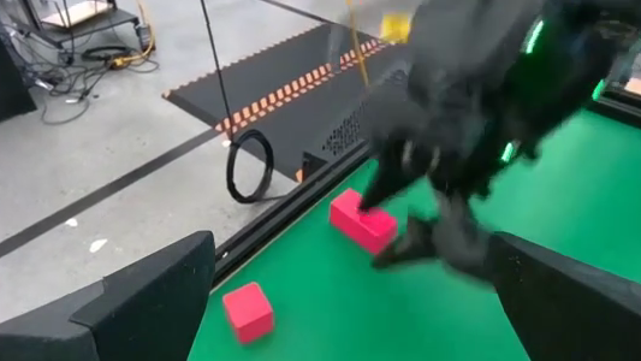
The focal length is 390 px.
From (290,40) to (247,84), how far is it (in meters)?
0.666

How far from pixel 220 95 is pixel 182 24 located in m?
1.060

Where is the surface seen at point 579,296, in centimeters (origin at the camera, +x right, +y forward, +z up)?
(4.9, 7.4, -2.2)

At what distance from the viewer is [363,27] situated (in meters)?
2.900

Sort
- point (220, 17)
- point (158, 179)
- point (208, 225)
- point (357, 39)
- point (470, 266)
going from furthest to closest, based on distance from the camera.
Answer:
point (220, 17) > point (357, 39) > point (158, 179) > point (208, 225) > point (470, 266)

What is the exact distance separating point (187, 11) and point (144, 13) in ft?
1.016

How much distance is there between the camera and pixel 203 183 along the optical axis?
5.397 feet

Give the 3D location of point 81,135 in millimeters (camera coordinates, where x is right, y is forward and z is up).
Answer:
(-1161, 1861, 218)

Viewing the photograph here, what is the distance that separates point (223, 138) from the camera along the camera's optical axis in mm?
1880

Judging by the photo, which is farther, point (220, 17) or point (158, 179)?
point (220, 17)

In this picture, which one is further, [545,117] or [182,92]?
[182,92]

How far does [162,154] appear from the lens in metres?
1.779

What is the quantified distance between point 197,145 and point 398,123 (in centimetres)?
172.6

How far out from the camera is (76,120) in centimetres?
194.0

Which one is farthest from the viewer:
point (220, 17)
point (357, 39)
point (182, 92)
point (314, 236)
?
point (220, 17)

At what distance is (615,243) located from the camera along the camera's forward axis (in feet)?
1.315

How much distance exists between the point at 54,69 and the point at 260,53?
120.2 cm

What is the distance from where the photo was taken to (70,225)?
145.3 cm

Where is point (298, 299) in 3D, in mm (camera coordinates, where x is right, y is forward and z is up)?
(-19, 336, -103)

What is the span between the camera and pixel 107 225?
4.789 ft

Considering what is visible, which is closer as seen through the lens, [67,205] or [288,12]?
[67,205]

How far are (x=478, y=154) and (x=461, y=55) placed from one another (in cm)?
9.2

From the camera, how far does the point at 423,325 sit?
325 mm
